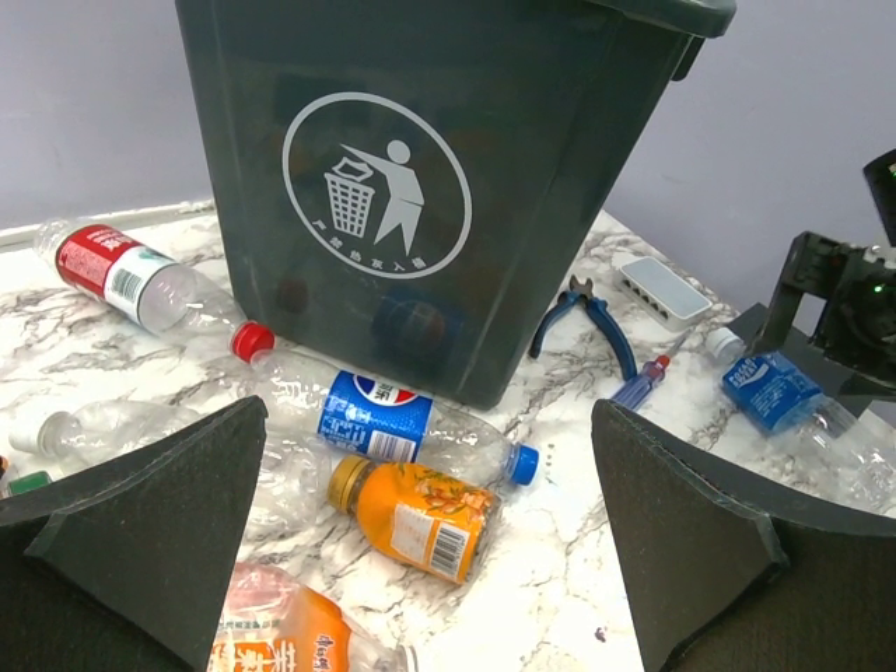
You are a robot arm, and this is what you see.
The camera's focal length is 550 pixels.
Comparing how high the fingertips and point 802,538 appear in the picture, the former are higher.
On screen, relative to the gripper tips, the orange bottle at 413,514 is lower.
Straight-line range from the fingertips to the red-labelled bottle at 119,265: 41.3 centimeters.
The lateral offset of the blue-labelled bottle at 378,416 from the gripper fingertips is 4.8 centimeters left.
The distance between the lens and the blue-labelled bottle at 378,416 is 40.6 centimeters.
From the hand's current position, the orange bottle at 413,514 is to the left.
